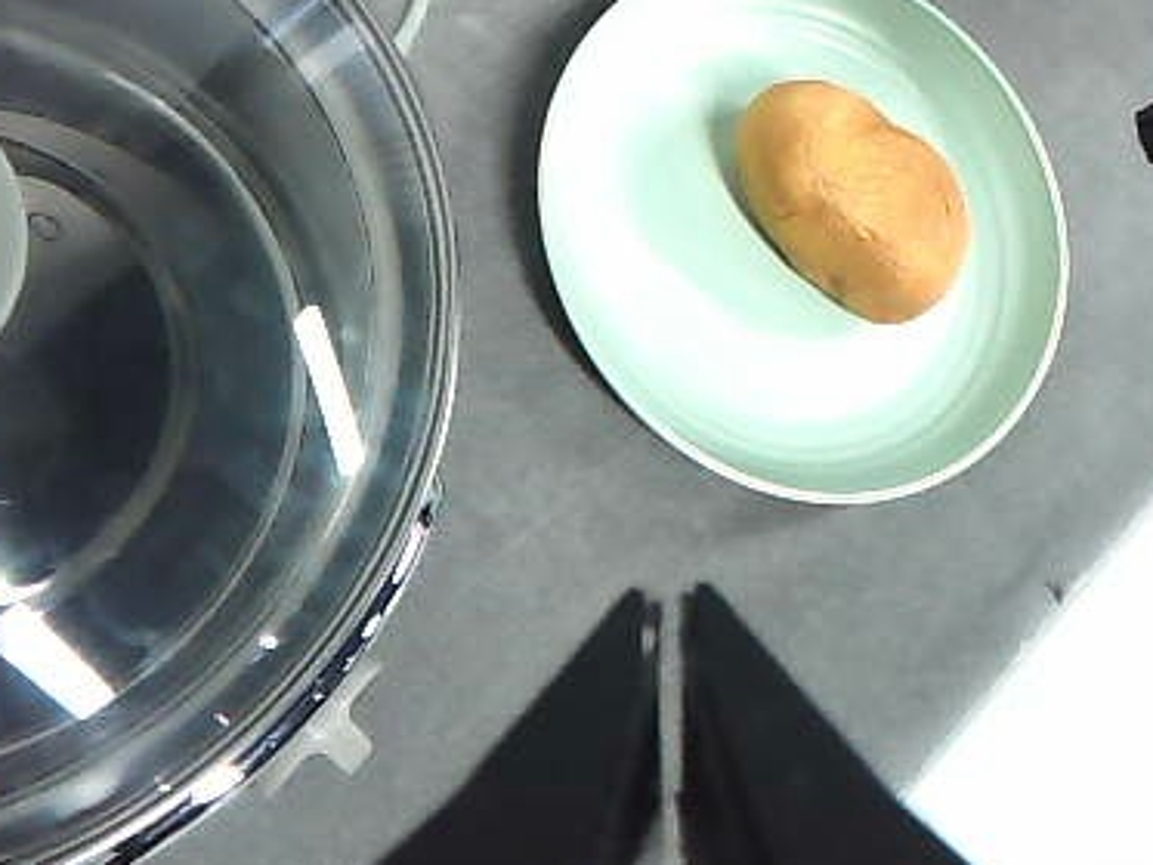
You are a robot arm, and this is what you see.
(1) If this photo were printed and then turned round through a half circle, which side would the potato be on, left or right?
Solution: left
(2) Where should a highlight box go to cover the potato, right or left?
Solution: right
